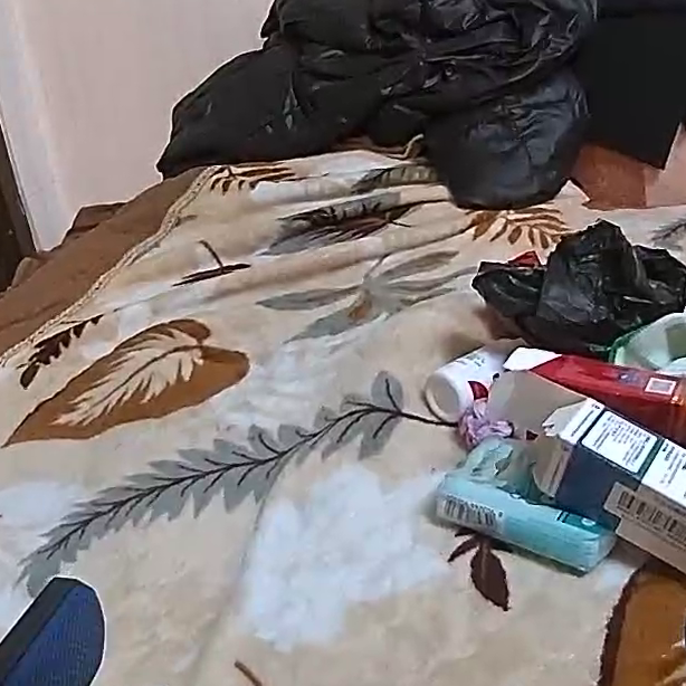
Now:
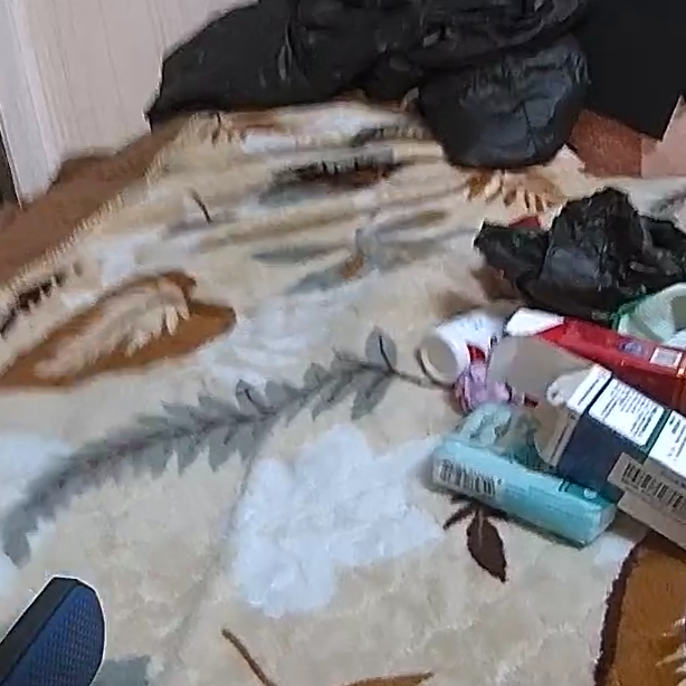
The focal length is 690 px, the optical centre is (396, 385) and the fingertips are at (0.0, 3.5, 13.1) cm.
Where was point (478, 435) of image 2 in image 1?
[480, 470]
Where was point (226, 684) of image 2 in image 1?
out of view
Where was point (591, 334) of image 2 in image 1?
[587, 367]
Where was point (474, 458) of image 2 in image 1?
[476, 493]
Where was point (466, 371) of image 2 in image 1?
[469, 409]
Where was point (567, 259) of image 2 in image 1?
[562, 295]
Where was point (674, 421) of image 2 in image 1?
[666, 448]
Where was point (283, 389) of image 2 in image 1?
[294, 432]
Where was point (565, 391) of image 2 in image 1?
[560, 424]
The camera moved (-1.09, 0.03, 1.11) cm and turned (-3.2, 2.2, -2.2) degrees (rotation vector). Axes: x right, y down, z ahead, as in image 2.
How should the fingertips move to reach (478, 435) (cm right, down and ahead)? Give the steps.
Match in image 1: (480, 470)
Lens distortion: small
Without the rotation = (480, 470) rotated by (3.2, -2.2, 2.2) degrees = (450, 433)
Parallax in x = 450 − 478 = -28 px
Pixels from centre = 450 − 396 = 54 px
Depth = (focal length × move right − pixels from centre × move ahead) / parallax = (690 × (-1.09) − 54 × 1.11) / (-28) = (-752.1 − 59.94) / (-28) = -812.04 / (-28) = 29.0 cm
Right of the camera = (x − centre x) × depth / focal length = (478 − 396) × 29.0 / 690 = 3.4 cm
Down from the camera = (y − centre y) × depth / focal length = (435 − 385) × 29.0 / 690 = 2.1 cm
From the fingertips = (right, down, depth) − fingertips = (3.4, 2.1, 29.0) − (0.0, 3.5, 13.1) = (3.4, -1.4, 15.9) cm
Between the fingers? no
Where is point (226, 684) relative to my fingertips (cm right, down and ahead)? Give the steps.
Match in image 1: out of view, so can't triangulate
Depth by eye ≈ 21.3 cm
Right of the camera ≈ -5.8 cm
Down from the camera ≈ 10.1 cm
From the fingertips = (right, down, depth) − fingertips = (-5.8, 10.1, 21.3) − (0.0, 3.5, 13.1) = (-5.8, 6.6, 8.2) cm
Between the fingers? no
